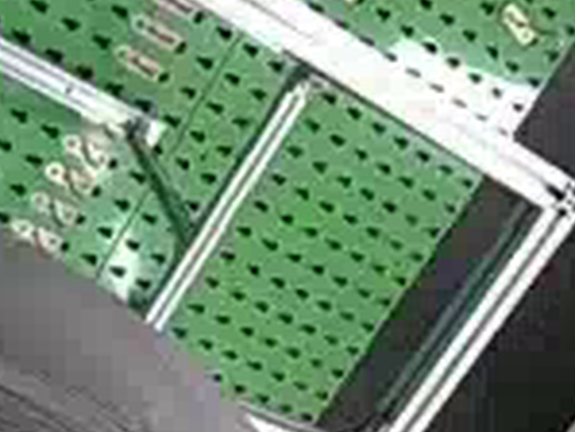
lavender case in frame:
0
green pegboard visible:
1
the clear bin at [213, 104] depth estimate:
can't see any clear bin
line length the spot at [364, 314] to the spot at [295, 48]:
1.13 meters
